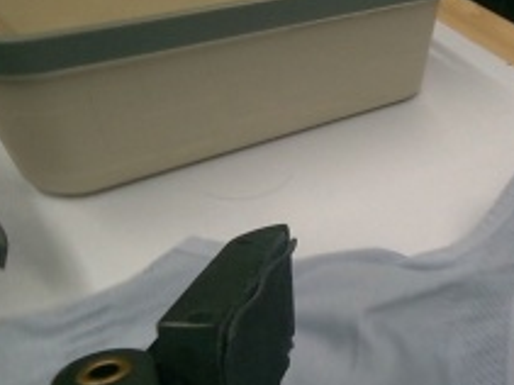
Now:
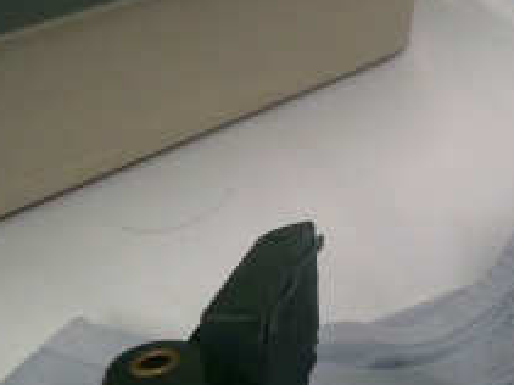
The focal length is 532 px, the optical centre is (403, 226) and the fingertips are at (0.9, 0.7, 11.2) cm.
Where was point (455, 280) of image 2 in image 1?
[451, 238]
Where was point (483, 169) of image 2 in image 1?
[474, 175]
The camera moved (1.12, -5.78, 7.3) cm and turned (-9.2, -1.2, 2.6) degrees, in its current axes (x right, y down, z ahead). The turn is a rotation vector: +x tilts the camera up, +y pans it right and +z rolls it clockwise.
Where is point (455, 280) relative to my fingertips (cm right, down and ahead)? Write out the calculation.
Same point in image 1: (451, 238)
Lens distortion: small
With the camera's turn undone = (451, 238) rotated by (9.2, 1.2, -2.6) degrees = (461, 150)
Parallax in y = 150 - 280 = -130 px
Pixels from centre = 150 - 226 = -76 px
Depth = (focal length · move down - pixels from centre · move ahead) / parallax = (532 · (-5.78) - (-76) · 7.3) / (-130) = (-3074.96 - (-554.8)) / (-130) = -2520.16 / (-130) = 19.4 cm
Right of the camera = (x - centre x) · depth / focal length = (455 - 403) · 19.4 / 532 = 1.9 cm
Down from the camera = (y - centre y) · depth / focal length = (280 - 226) · 19.4 / 532 = 2.0 cm
From the fingertips = (right, down, depth) - fingertips = (1.9, 2.0, 19.4) - (0.9, 0.7, 11.2) = (1.0, 1.3, 8.2) cm
Between the fingers? no
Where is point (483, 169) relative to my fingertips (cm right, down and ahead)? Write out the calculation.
Same point in image 1: (474, 175)
Lens distortion: small
With the camera's turn undone = (474, 175) rotated by (9.2, 1.2, -2.6) degrees = (483, 83)
Parallax in y = 83 - 169 = -86 px
Pixels from centre = 83 - 226 = -143 px
Depth = (focal length · move down - pixels from centre · move ahead) / parallax = (532 · (-5.78) - (-143) · 7.3) / (-86) = (-3074.96 - (-1043.9)) / (-86) = -2031.06 / (-86) = 23.6 cm
Right of the camera = (x - centre x) · depth / focal length = (483 - 403) · 23.6 / 532 = 3.5 cm
Down from the camera = (y - centre y) · depth / focal length = (169 - 226) · 23.6 / 532 = -2.5 cm
From the fingertips = (right, down, depth) - fingertips = (3.5, -2.5, 23.6) - (0.9, 0.7, 11.2) = (2.6, -3.2, 12.4) cm
Between the fingers? no
